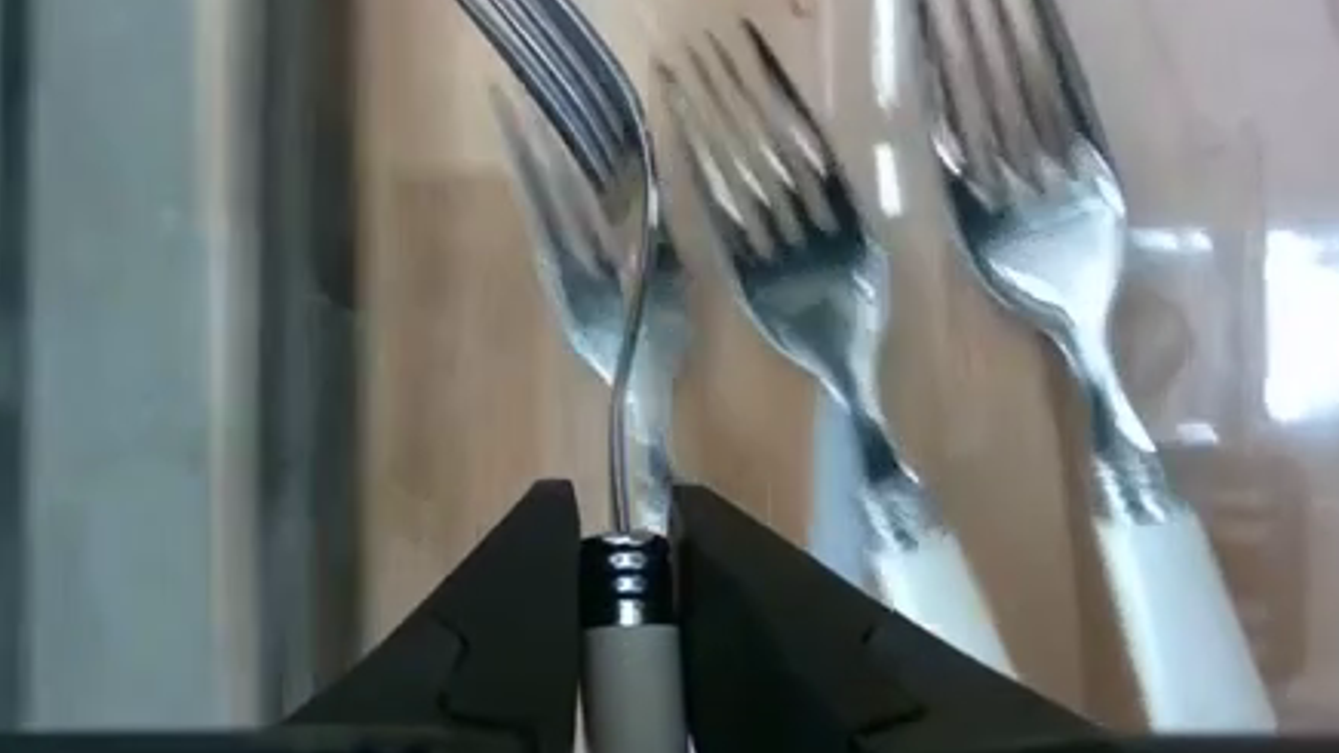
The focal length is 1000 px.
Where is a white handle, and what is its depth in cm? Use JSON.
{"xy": [1205, 693], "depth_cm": 14.0}
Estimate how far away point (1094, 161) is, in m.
0.15
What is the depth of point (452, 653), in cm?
6.7
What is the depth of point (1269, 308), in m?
0.14
